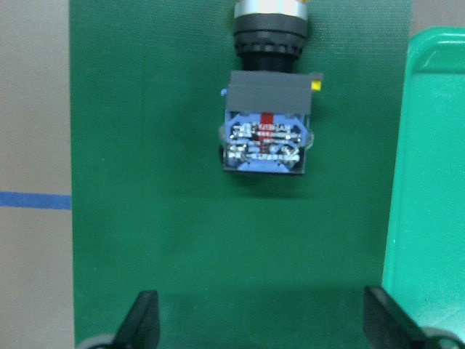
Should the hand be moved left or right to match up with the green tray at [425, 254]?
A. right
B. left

A

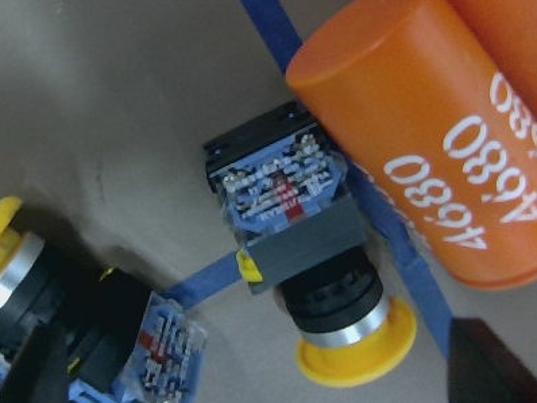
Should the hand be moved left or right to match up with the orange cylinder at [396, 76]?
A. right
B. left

A

